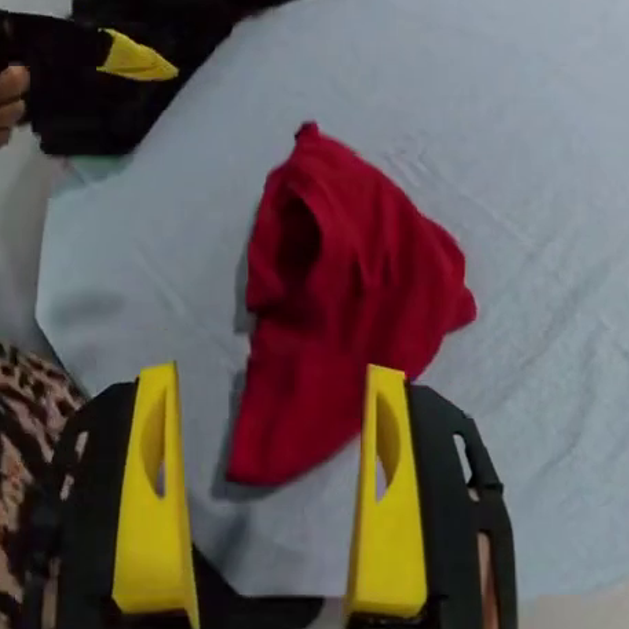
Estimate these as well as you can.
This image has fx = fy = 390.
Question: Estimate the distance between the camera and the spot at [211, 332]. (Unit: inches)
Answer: Roughly 18.4 in from the viewpoint.

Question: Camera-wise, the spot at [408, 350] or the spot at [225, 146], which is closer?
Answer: Closer: the spot at [408, 350]

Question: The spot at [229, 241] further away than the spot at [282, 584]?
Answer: yes

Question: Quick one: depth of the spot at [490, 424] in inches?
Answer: The spot at [490, 424] sits about 14.0 in away.

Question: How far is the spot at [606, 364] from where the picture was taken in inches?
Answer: I'd say 13.7 in.

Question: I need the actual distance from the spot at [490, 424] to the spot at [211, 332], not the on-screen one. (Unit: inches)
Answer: Best guess: 13.2 in.

